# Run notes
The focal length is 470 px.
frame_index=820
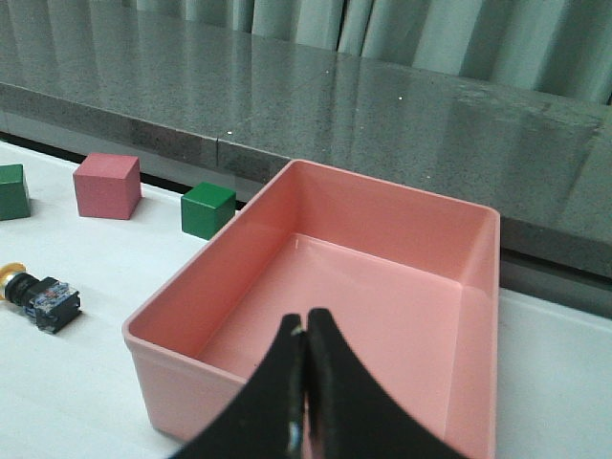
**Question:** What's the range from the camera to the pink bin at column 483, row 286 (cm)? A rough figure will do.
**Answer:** 43

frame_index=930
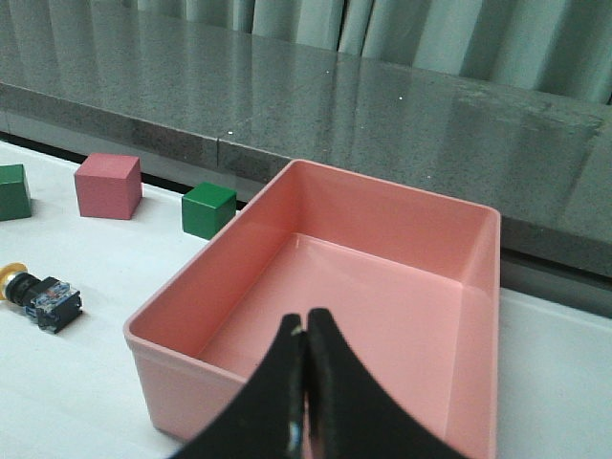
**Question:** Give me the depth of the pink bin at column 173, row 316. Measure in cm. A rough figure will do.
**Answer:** 36

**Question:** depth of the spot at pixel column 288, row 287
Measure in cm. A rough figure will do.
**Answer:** 50

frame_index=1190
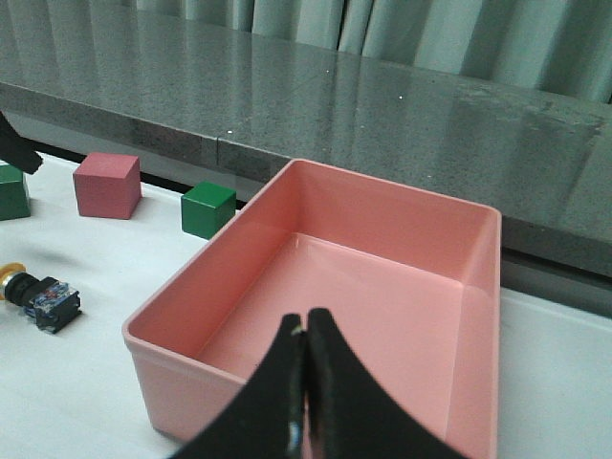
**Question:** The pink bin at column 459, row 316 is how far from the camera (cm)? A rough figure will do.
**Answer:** 50

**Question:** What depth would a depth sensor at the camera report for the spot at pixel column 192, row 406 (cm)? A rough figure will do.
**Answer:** 31

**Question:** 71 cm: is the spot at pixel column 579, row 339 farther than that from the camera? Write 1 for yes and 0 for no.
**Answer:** 0

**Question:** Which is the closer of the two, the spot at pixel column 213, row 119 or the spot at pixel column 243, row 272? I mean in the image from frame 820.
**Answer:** spot at pixel column 243, row 272

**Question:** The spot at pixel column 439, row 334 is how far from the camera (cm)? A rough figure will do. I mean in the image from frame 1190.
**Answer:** 47

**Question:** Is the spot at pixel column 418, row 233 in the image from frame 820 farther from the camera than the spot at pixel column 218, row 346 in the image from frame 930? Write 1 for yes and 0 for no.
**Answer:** 1

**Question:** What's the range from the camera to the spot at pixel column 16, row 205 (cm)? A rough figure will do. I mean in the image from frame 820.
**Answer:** 56

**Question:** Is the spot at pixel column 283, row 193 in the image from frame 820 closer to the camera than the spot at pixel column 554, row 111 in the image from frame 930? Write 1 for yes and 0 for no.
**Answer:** 1

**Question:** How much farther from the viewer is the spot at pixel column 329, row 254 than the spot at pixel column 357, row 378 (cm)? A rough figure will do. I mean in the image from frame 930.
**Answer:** 48

